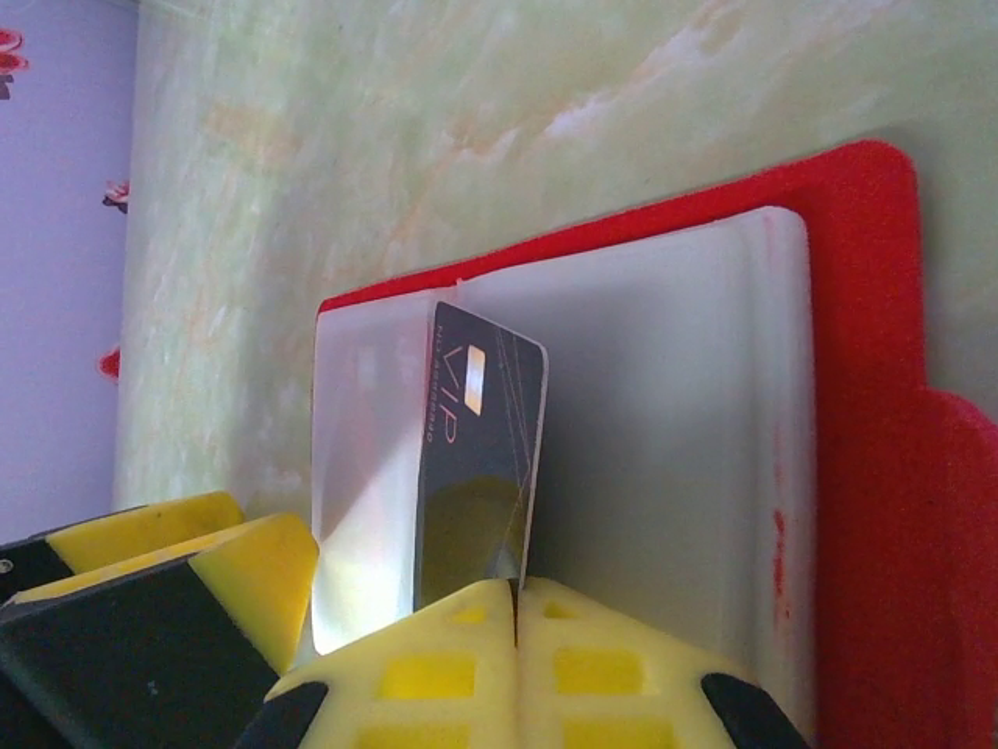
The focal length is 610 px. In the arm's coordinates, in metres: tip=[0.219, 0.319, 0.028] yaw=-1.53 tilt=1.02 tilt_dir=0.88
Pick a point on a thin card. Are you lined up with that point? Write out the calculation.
Thin card: pixel (487, 394)
Spot straight below the gripper: (581, 600)
Offset right in the image ≈ -0.007 m
Offset up in the image ≈ 0.034 m
Image right, in the arm's axes = (cos(yaw), sin(yaw)) = (cos(-1.53), sin(-1.53)) = (0.041, -0.999)
Image up, in the arm's axes = (-sin(yaw), cos(yaw)) = (0.999, 0.041)
Move = offset right × image right + offset up × image up = -0.007 × (0.041, -0.999) + 0.034 × (0.999, 0.041) = (0.034, 0.008) m
Target = tip + move = (0.219, 0.319) + (0.034, 0.008) = (0.253, 0.327) m
Distance to move = √(0.034² + 0.008²) = 0.035 m
Lined up (within 0.02 m)? 0.035 ≥ 0.02, so no
